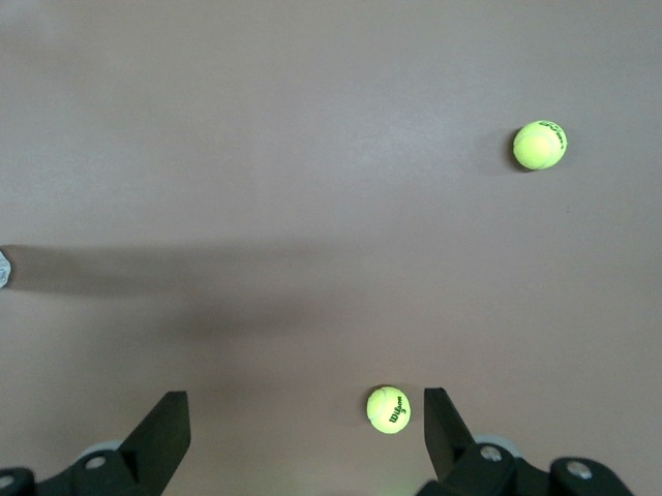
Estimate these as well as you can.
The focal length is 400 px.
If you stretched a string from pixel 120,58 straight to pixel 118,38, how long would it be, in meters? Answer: Roughly 0.027 meters.
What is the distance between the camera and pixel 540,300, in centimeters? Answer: Depth: 63.2 centimeters.
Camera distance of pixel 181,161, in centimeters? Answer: Its depth is about 60.9 centimeters.
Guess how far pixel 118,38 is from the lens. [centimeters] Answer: 58.1 centimeters, roughly.
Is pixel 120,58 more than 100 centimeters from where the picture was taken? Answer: no
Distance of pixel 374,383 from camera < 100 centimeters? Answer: yes
